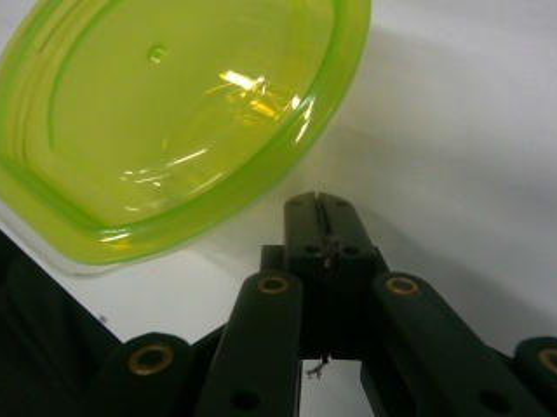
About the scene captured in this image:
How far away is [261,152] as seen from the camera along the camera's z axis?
12.7 cm

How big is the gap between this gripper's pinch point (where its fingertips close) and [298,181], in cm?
2.2

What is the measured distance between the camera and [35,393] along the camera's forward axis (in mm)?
200

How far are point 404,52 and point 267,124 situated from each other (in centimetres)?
6.2

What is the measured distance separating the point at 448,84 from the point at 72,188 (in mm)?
158

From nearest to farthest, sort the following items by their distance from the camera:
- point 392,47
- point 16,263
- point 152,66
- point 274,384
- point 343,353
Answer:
point 274,384 < point 343,353 < point 392,47 < point 152,66 < point 16,263

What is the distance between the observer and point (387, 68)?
0.477 ft

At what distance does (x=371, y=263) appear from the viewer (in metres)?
0.078

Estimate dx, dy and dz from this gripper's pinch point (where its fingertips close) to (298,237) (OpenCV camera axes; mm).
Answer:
(-4, 0, -26)

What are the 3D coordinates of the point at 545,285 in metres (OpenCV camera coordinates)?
(0.075, 0.022, 0.106)

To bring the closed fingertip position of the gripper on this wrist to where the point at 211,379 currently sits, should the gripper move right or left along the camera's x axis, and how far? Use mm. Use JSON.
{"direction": "left", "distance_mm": 18}

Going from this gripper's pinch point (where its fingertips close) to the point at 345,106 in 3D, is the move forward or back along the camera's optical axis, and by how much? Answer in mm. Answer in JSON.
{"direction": "forward", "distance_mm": 26}

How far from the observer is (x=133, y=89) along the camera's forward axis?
0.562 feet

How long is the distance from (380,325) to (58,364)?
20.4 cm

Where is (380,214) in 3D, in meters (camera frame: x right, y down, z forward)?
(0.034, 0.002, 0.127)

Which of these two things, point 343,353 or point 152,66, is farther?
point 152,66

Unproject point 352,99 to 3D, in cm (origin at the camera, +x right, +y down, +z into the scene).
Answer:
(2.8, -4.0, 14.0)

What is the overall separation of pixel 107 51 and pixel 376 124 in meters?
0.133

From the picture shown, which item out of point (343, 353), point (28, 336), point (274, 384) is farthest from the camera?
point (28, 336)

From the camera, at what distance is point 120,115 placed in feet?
0.556

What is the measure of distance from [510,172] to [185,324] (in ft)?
0.391

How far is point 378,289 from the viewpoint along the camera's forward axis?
72mm

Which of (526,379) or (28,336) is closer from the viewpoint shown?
(526,379)

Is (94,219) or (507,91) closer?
(507,91)

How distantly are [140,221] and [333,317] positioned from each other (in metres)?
0.087

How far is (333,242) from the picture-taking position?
8.3cm

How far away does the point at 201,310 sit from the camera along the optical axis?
13.2 cm
